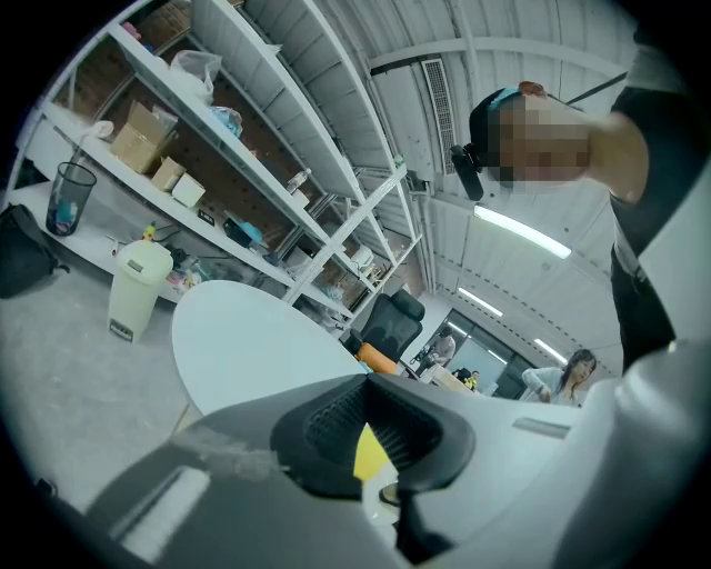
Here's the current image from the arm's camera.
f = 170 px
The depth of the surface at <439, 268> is 4.21 metres.
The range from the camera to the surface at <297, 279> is 1.20 metres.
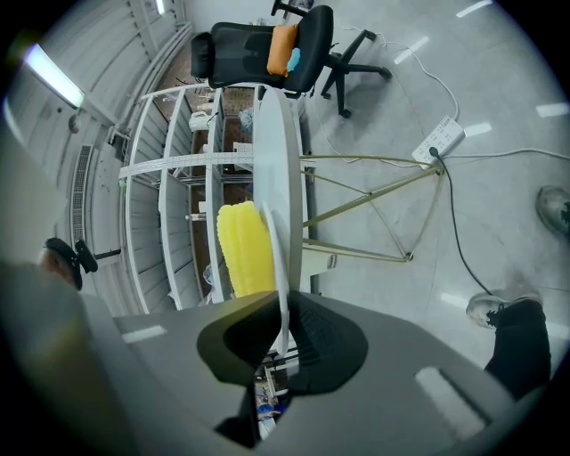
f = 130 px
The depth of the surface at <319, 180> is 1.18 metres.
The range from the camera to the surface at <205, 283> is 1.54 metres.
